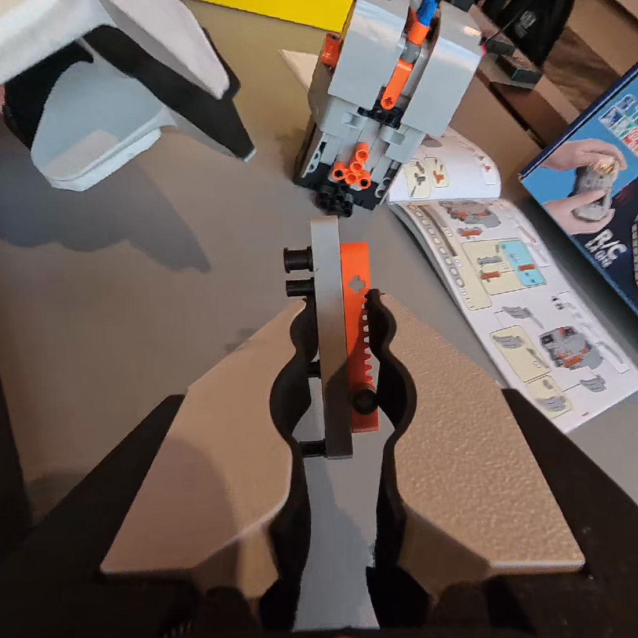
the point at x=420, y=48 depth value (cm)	22.6
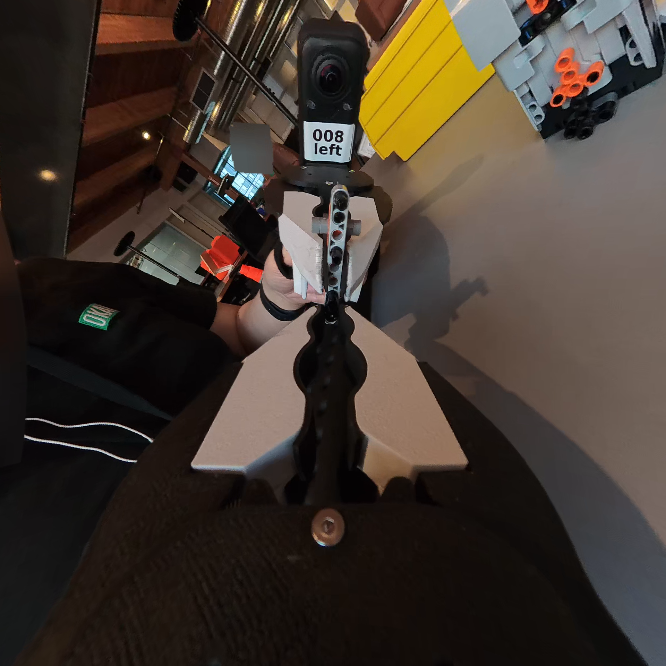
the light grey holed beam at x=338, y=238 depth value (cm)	13.2
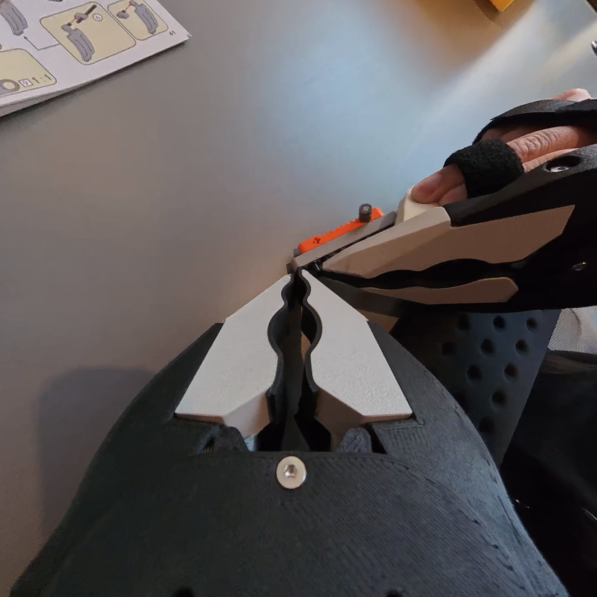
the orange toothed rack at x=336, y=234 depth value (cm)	15.2
